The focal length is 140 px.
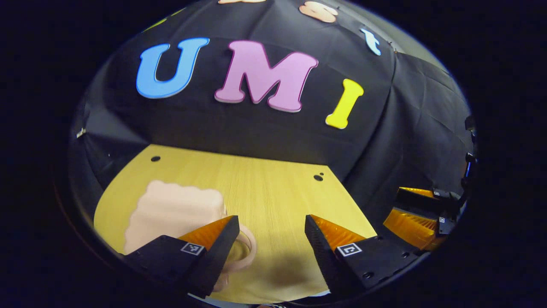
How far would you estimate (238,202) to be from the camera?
17.95 inches

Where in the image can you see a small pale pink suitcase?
[175, 211]

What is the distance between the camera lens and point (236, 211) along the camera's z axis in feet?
1.364

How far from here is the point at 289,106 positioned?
20.90 inches

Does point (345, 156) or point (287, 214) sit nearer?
point (287, 214)

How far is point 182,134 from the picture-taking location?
21.76 inches

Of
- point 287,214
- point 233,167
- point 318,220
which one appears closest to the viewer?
point 318,220

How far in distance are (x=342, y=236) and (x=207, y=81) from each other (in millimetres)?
598

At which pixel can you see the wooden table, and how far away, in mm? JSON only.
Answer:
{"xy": [273, 188], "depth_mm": 568}

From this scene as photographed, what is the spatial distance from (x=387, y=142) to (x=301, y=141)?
61.1 centimetres

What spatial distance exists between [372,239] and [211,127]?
2.118ft

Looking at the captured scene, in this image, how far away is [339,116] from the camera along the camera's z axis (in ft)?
1.931

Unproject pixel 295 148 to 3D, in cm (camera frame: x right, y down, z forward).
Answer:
(11.3, -4.9, 69.9)

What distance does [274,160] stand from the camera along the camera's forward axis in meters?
0.749

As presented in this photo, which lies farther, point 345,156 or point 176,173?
point 345,156

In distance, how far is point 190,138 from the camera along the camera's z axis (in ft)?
1.897

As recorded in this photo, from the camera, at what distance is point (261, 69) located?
406 millimetres

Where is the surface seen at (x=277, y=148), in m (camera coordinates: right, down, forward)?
(0.020, -0.045, 0.688)

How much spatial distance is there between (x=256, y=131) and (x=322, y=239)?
22.35 inches
